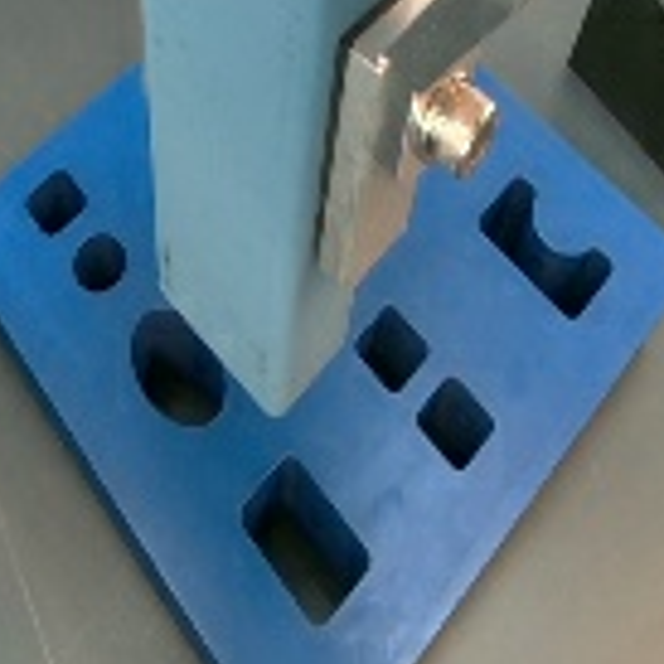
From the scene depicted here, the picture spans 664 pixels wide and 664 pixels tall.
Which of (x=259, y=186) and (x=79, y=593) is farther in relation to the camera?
(x=79, y=593)

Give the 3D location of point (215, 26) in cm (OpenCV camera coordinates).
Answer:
(-1.9, -3.8, 12.4)

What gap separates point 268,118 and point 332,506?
0.176 m

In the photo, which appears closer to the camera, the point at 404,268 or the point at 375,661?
the point at 375,661

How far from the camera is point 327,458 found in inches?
11.38

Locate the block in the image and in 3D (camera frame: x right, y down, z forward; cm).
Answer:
(249,65), at (-1.4, -3.3, 12.3)

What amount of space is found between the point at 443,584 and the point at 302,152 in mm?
179

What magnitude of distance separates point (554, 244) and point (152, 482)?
0.183 meters

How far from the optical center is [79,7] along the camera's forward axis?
43.3 centimetres

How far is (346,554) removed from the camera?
297 millimetres

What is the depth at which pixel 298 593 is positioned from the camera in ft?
1.043

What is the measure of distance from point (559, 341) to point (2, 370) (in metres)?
0.246

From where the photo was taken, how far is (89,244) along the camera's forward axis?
316 millimetres

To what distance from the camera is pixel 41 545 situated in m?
0.313

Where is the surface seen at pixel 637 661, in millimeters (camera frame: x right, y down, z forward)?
(120, 98, 324)

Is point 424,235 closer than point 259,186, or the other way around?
point 259,186

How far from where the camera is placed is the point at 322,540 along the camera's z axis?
312 millimetres

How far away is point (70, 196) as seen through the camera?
0.337 m
